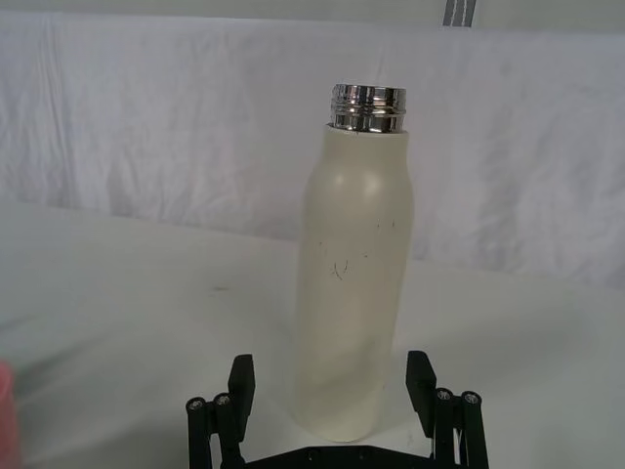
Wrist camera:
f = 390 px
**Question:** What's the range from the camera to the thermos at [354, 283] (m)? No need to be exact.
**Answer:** Around 0.18 m.

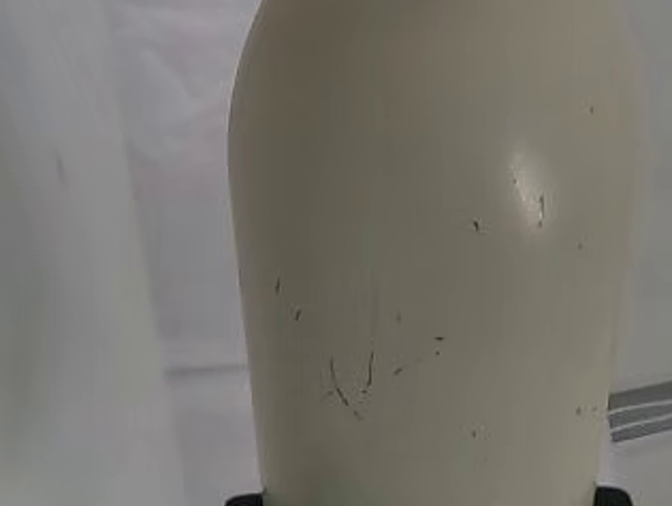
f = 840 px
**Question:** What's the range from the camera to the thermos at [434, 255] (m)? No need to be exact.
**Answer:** Around 0.11 m.

